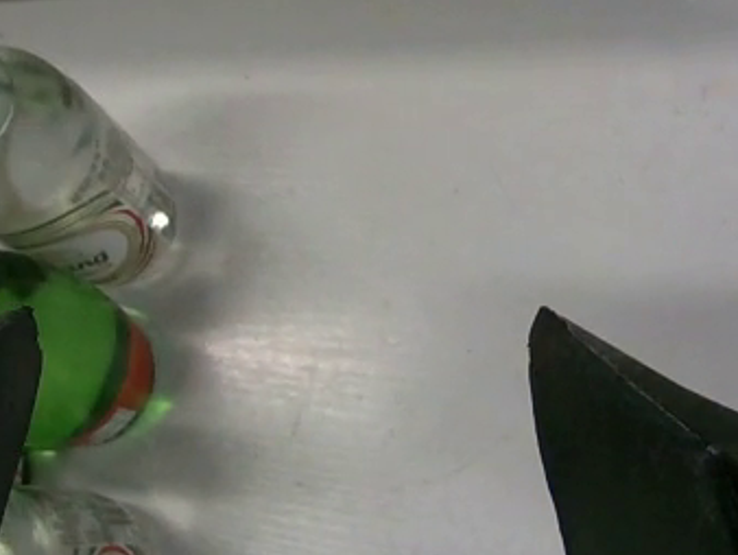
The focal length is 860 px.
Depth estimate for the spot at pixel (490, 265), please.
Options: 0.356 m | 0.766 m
0.356 m
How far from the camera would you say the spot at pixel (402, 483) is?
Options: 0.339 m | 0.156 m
0.339 m
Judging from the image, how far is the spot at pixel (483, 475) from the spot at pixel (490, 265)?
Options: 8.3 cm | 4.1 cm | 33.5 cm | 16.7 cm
8.3 cm
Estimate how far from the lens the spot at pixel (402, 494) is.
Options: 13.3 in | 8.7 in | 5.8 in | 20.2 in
13.3 in
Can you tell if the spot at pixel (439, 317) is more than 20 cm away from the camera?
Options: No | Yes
Yes
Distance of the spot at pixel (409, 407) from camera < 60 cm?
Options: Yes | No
Yes
